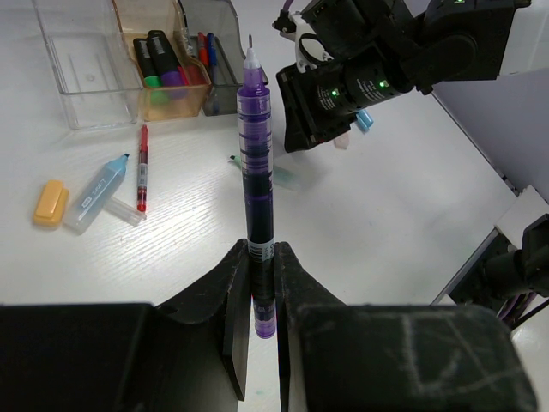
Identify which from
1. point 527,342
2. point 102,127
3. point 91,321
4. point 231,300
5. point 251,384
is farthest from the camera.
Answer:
point 527,342

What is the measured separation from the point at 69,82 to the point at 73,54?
0.05 metres

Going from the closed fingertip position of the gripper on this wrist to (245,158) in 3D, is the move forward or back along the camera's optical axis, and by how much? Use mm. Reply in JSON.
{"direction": "back", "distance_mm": 49}

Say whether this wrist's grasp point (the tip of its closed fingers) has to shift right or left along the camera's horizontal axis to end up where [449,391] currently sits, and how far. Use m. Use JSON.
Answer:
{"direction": "right", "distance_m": 0.021}

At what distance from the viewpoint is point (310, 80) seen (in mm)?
380

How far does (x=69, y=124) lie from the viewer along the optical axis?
380 millimetres

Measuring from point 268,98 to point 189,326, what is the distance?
0.07 m

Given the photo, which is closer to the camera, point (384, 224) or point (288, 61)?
point (384, 224)

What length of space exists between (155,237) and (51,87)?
222mm

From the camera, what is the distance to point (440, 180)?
596 millimetres

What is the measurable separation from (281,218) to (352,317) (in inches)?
15.93

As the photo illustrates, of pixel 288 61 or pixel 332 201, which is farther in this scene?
pixel 288 61

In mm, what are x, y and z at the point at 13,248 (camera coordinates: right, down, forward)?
(-248, 35, 312)

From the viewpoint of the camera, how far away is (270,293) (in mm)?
131

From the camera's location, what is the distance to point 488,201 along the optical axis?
626 mm

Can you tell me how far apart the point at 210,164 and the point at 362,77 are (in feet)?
0.69

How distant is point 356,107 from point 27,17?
1.388ft

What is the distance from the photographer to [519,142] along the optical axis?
680 millimetres

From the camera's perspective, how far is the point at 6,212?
32.2 cm

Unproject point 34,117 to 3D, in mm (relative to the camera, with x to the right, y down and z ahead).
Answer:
(-270, -104, 370)

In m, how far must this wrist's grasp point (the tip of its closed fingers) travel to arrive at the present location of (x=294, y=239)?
0.28

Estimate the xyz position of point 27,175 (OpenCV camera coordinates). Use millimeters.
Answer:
(-258, -36, 342)

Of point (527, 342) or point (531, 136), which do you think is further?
point (531, 136)

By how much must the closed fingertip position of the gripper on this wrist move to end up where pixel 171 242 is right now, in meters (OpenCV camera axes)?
(-0.110, 0.019, 0.222)

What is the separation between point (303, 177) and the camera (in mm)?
480

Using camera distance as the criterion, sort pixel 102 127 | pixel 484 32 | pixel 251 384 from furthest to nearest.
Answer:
pixel 102 127
pixel 251 384
pixel 484 32

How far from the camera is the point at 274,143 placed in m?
0.48
